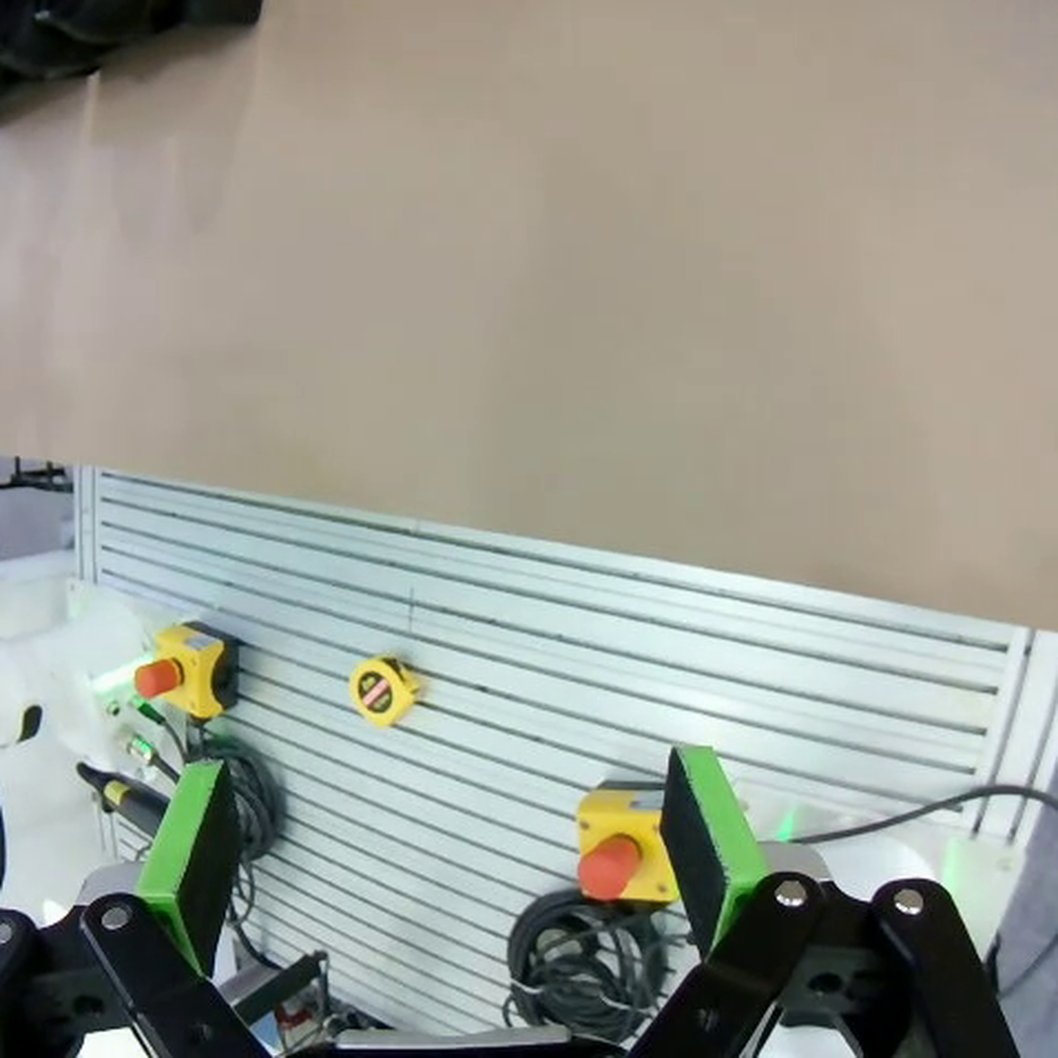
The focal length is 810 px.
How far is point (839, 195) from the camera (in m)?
0.344
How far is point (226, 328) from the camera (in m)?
0.580
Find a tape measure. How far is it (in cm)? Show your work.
Location: (381, 682)
Endpoints: (359, 665), (406, 712)
Size in the image = sqrt((406 - 359)**2 + (712 - 665)**2) = 66 px
True size ~ 5.9 cm
Distance from the camera = focal length * true size / size in the image = 810 * 5.9 / 66 = 72.4 cm
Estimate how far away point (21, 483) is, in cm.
217.2
